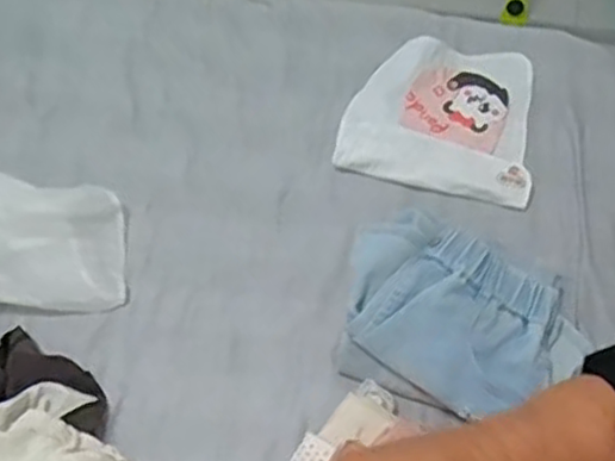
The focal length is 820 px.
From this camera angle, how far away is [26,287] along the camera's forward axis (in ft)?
2.93

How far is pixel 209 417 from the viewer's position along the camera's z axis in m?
0.81

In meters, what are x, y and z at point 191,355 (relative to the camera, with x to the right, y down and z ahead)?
(-0.120, 0.130, 0.856)

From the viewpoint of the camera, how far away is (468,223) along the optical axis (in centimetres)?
91.1

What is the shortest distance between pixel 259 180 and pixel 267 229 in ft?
0.22

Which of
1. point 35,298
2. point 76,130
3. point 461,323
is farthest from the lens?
point 76,130

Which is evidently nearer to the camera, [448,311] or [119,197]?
[448,311]

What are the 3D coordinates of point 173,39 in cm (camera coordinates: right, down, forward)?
(-16.7, -23.9, 108.2)

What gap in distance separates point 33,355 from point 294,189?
0.33m

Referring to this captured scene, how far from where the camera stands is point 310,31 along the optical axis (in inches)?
41.64

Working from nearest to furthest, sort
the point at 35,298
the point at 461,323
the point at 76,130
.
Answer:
the point at 461,323 < the point at 35,298 < the point at 76,130

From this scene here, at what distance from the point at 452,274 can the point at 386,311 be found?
0.07 metres

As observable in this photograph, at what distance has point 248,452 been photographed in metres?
0.79

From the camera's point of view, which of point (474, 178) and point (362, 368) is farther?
point (474, 178)

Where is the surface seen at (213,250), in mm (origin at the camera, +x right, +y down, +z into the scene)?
(-102, 23, 921)

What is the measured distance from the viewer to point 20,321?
88.9 centimetres

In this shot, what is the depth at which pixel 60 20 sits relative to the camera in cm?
111.5

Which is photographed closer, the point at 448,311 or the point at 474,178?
the point at 448,311

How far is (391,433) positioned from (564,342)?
20.2 cm

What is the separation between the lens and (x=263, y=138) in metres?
0.99

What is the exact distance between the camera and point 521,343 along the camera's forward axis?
772mm

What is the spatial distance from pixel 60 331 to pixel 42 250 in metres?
0.10
